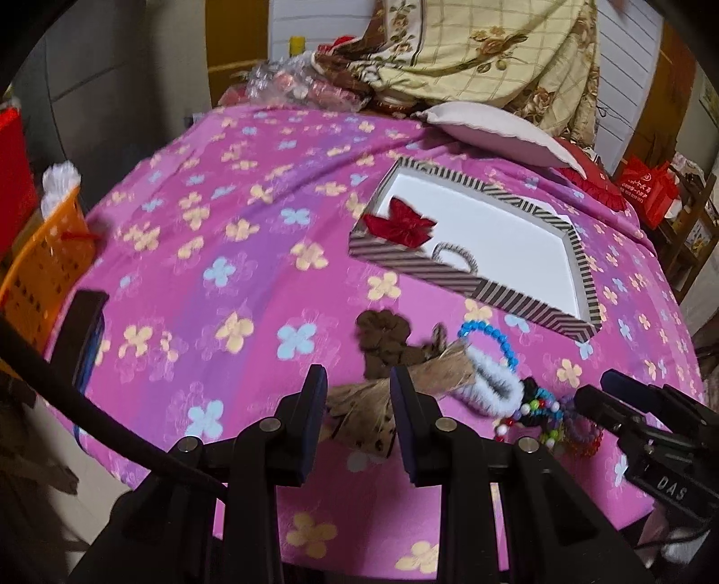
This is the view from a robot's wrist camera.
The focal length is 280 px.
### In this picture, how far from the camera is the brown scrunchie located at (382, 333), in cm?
I'd say 22.1 centimetres.

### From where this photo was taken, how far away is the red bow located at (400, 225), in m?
I'd say 0.315 metres.

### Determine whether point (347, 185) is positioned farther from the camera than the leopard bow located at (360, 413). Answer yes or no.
yes

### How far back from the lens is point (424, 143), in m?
0.544 metres, roughly.

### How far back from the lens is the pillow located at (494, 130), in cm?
Looks like 45.0 centimetres.

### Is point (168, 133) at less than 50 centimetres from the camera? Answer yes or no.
no

